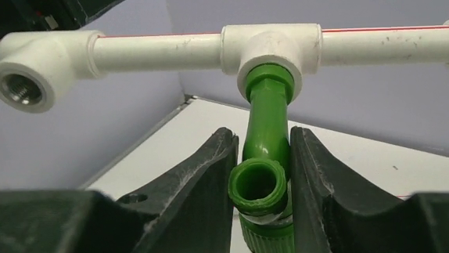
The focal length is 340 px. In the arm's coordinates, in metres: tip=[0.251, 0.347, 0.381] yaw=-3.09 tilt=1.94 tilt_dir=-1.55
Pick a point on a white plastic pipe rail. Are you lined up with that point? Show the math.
White plastic pipe rail: pixel (34, 62)
Going straight down, the gripper lands at: (264, 136)
Offset right in the picture: about -0.135 m
Offset up in the picture: about 0.059 m
Picture right, in the arm's axes = (cos(yaw), sin(yaw)) = (cos(-3.09), sin(-3.09)) = (-0.999, -0.052)
Picture up, in the arm's axes = (-sin(yaw), cos(yaw)) = (0.052, -0.999)
Move = offset right * picture right + offset up * picture up = -0.135 * (-0.999, -0.052) + 0.059 * (0.052, -0.999) = (0.138, -0.052) m
New position = tip + move = (0.251, 0.347) + (0.138, -0.052) = (0.389, 0.295) m
Distance to move = sqrt(0.138^2 + (-0.052)^2) = 0.147 m
Lined up (within 0.02 m)? 0.147 >= 0.02, so no
